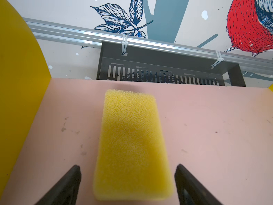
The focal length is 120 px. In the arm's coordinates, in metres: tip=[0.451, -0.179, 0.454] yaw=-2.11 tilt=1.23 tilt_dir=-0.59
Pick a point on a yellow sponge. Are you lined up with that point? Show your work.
Yellow sponge: pixel (130, 141)
Going straight down, the gripper lands at: (124, 174)
Offset right in the picture ≈ 0.006 m
Offset up in the picture ≈ 0.027 m
Picture right, in the arm's axes = (cos(yaw), sin(yaw)) = (cos(-2.11), sin(-2.11)) = (-0.513, -0.858)
Picture up, in the arm's axes = (-sin(yaw), cos(yaw)) = (0.858, -0.513)
Move = offset right × picture right + offset up × picture up = 0.006 × (-0.513, -0.858) + 0.027 × (0.858, -0.513) = (0.020, -0.019) m
Goal = tip + move = (0.451, -0.179) + (0.020, -0.019) = (0.471, -0.198) m
Length of the move = √(0.020² + (-0.019)²) = 0.028 m
Lined up (within 0.02 m)? 0.028 ≥ 0.02, so no
